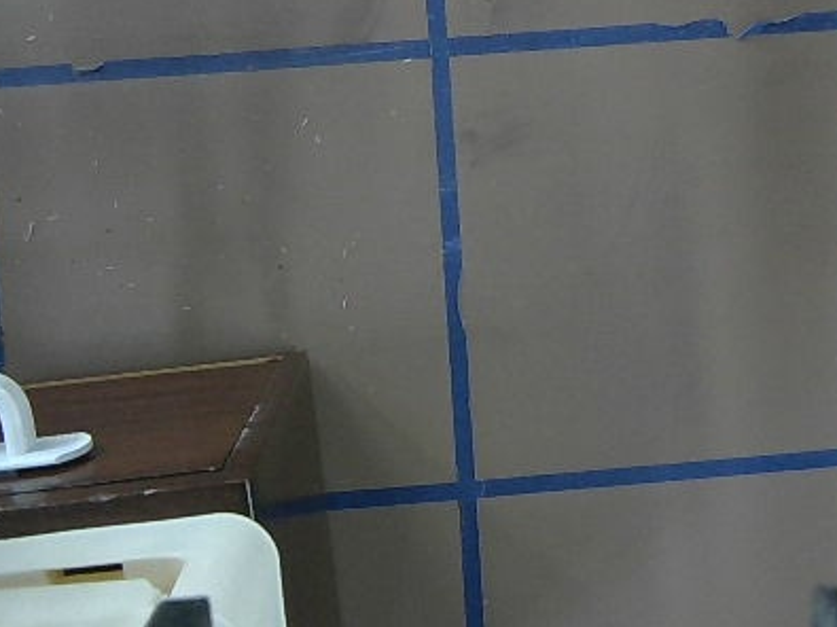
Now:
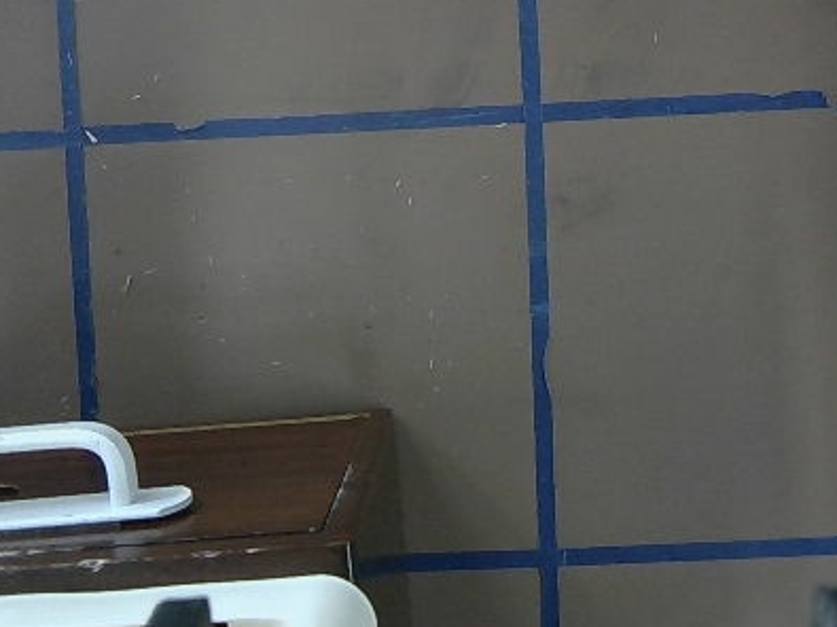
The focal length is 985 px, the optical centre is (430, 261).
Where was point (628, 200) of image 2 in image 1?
[536, 133]
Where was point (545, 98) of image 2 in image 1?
[451, 32]
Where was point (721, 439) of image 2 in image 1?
[632, 367]
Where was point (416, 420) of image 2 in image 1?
[331, 359]
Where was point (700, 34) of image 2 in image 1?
out of view
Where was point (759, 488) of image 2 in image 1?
[670, 413]
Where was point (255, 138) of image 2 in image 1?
[156, 79]
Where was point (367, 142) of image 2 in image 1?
[272, 81]
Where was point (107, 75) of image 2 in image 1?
out of view
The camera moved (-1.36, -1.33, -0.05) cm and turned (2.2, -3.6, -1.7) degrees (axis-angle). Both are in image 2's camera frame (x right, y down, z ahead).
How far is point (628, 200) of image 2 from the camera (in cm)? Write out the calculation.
Match in image 1: (536, 133)
Lens distortion: small
With the camera's turn undone = (536, 133) rotated by (-2.2, 3.6, 1.7) degrees = (602, 174)
Parallax in x = 602 − 628 = -26 px
Pixels from centre = 602 − 430 = 172 px
Depth = (focal length × move right − pixels from centre × move ahead) / parallax = (985 × (-1.36) − 172 × (-0.05)) / (-26) = (-1339.6 − (-8.6)) / (-26) = -1331 / (-26) = 51.2 cm
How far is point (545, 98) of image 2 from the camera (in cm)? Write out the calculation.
Match in image 1: (451, 32)
Lens distortion: small
With the camera's turn undone = (451, 32) rotated by (-2.2, 3.6, 1.7) degrees = (519, 72)
Parallax in x = 519 − 545 = -26 px
Pixels from centre = 519 − 430 = 89 px
Depth = (focal length × move right − pixels from centre × move ahead) / parallax = (985 × (-1.36) − 89 × (-0.05)) / (-26) = (-1339.6 − (-4.45)) / (-26) = -1335.15 / (-26) = 51.4 cm
